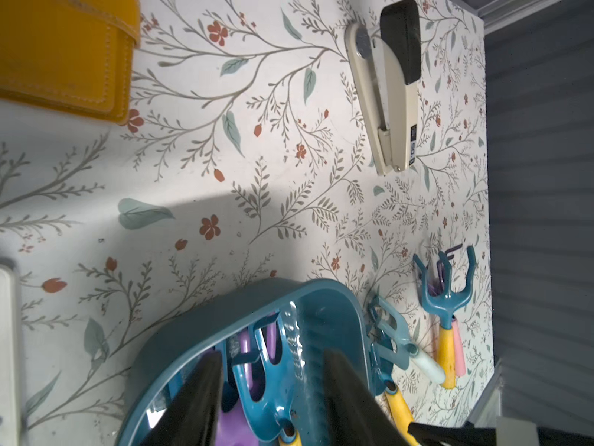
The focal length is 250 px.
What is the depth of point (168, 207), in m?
0.165
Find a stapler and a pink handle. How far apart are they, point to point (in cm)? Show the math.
Stapler: pixel (392, 136), depth: about 26.6 cm
Pink handle: pixel (454, 324), depth: about 38.2 cm
Difference in the image plane: about 27.7 cm
Depth difference = 38.2 - 26.6 = 11.6 cm
Total distance = sqrt(difference in the image plane^2 + depth difference^2) = sqrt(27.7^2 + 11.6^2) = 30.0 cm
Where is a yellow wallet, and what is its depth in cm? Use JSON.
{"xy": [43, 53], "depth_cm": 11.4}
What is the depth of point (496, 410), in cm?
59.3
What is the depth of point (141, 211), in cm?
15.6
